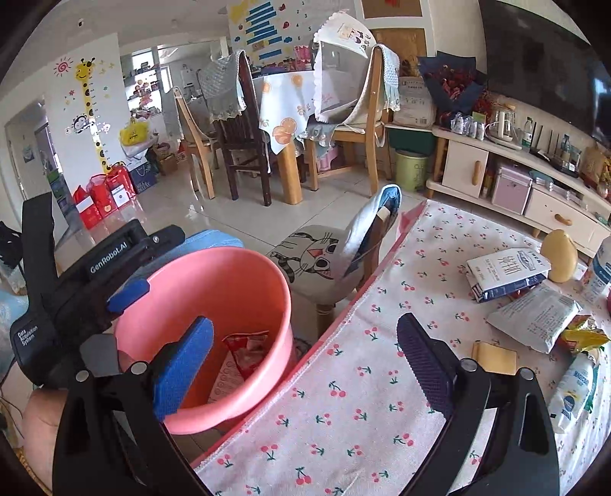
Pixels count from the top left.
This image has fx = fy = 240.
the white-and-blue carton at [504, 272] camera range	212 mm
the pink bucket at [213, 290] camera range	309 mm
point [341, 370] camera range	199 mm
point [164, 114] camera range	1309 mm
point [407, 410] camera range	158 mm
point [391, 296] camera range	259 mm
